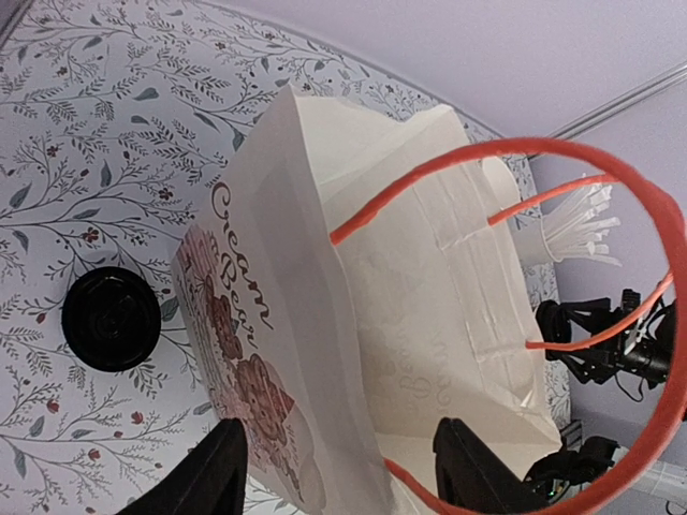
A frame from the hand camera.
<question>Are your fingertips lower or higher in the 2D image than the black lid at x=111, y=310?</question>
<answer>lower</answer>
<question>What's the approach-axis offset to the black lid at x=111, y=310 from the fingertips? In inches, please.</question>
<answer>6 inches</answer>
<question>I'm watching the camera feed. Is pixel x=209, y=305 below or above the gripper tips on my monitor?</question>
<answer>above</answer>
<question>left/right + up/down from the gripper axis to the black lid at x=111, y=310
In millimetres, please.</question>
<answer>left: 203 millimetres, down: 78 millimetres</answer>
